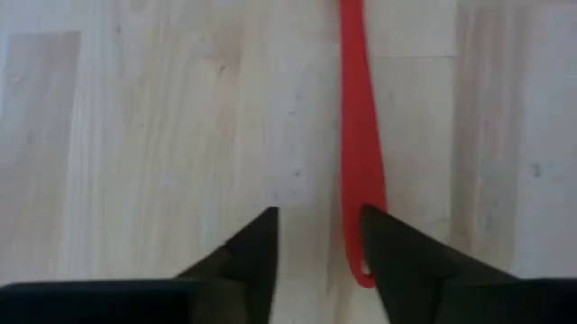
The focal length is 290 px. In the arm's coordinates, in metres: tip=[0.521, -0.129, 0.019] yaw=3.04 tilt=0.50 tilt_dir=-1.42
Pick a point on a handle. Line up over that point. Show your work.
Handle: at (361, 171)
Spot straight below the gripper: (319, 214)
Gap right in the picture: about 0.017 m
Gap up in the picture: about 0.017 m
Picture right, in the arm's axes = (cos(yaw), sin(yaw)) = (cos(3.04), sin(3.04)) = (-0.995, 0.101)
Picture up, in the arm's axes = (-sin(yaw), cos(yaw)) = (-0.101, -0.995)
Move = gap right * picture right + gap up * picture up = 0.017 * (-0.995, 0.101) + 0.017 * (-0.101, -0.995) = (-0.019, -0.015) m
New position = tip + move = (0.521, -0.129) + (-0.019, -0.015) = (0.502, -0.144) m
Length of the move = sqrt((-0.019)^2 + (-0.015)^2) = 0.024 m
Lined up to begin with (within 0.02 m)? 0.024 >= 0.02, so no
